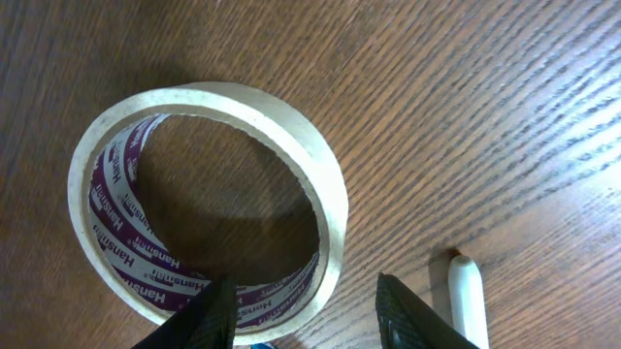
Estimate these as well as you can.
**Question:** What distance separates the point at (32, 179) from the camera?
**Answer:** It's 13.2 centimetres away.

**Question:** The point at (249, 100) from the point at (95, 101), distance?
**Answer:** It comes to 6.9 centimetres.

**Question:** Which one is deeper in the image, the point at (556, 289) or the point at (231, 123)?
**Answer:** The point at (556, 289) is the farther one.

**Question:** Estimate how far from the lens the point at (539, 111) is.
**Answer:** Looks like 9.2 centimetres.

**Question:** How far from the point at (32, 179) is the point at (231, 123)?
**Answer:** Just about 11.0 centimetres.

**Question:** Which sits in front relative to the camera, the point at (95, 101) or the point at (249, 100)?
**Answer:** The point at (249, 100), it seems.

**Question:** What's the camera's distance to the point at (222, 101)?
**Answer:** 8.0 centimetres, roughly.

